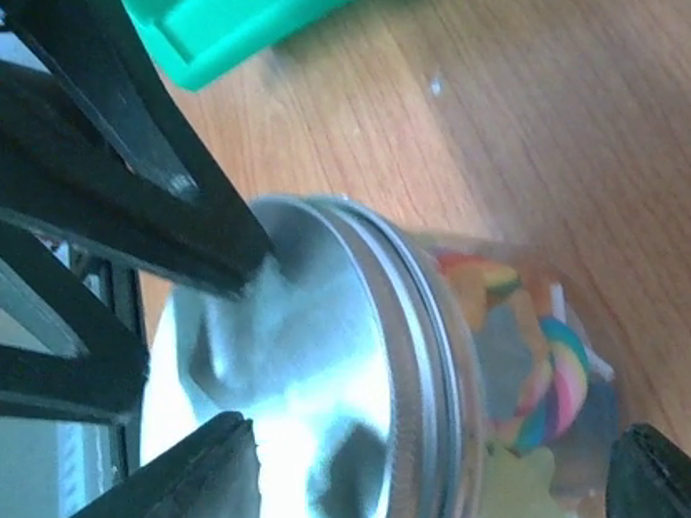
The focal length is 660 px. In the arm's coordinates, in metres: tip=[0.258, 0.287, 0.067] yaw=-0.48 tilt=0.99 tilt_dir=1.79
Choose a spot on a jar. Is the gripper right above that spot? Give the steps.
Jar: at (422, 380)
Spot straight below the gripper: (439, 456)
Gap right in the image ≈ 0.001 m
Gap up in the image ≈ 0.011 m
Image right, in the arm's axes = (cos(yaw), sin(yaw)) = (cos(-0.48), sin(-0.48)) = (0.887, -0.462)
Image up, in the arm's axes = (-sin(yaw), cos(yaw)) = (0.462, 0.887)
Move = gap right * image right + gap up * image up = 0.001 * (0.887, -0.462) + 0.011 * (0.462, 0.887) = (0.006, 0.009) m
New position = tip + move = (0.258, 0.287) + (0.006, 0.009) = (0.264, 0.296) m
Length of the move = sqrt(0.006^2 + 0.009^2) = 0.011 m
Lined up (within 0.02 m)? 0.011 < 0.02, so yes
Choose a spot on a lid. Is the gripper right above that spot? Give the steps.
Lid: at (325, 352)
Spot straight below the gripper: (439, 456)
Gap right in the image ≈ -0.015 m
Gap up in the image ≈ 0.015 m
Image right, in the arm's axes = (cos(yaw), sin(yaw)) = (cos(-0.48), sin(-0.48)) = (0.887, -0.462)
Image up, in the arm's axes = (-sin(yaw), cos(yaw)) = (0.462, 0.887)
Move = gap right * image right + gap up * image up = -0.015 * (0.887, -0.462) + 0.015 * (0.462, 0.887) = (-0.006, 0.020) m
New position = tip + move = (0.258, 0.287) + (-0.006, 0.020) = (0.252, 0.307) m
Length of the move = sqrt((-0.006)^2 + 0.020^2) = 0.021 m
Lined up (within 0.02 m)? 0.021 >= 0.02, so no
